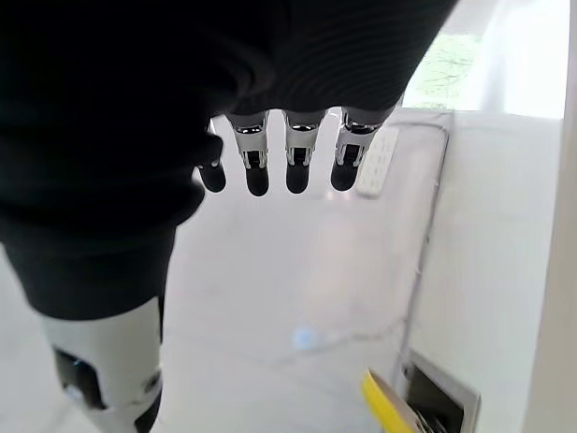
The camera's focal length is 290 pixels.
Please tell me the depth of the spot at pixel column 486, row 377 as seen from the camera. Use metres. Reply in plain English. Relative to the camera, the spot at pixel column 486, row 377 sits at a depth of 0.326 m.
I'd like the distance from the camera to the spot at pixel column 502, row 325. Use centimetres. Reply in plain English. From where the picture was taken, the spot at pixel column 502, row 325 is about 31.3 cm away.
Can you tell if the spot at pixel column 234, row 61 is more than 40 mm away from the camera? Yes
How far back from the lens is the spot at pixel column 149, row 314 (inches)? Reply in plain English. The spot at pixel column 149, row 314 is at a depth of 2.7 in.
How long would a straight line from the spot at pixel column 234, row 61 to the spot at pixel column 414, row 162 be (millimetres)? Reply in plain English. Measured point to point, the spot at pixel column 234, row 61 and the spot at pixel column 414, row 162 are 857 mm apart.
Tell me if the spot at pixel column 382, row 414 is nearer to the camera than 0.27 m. No
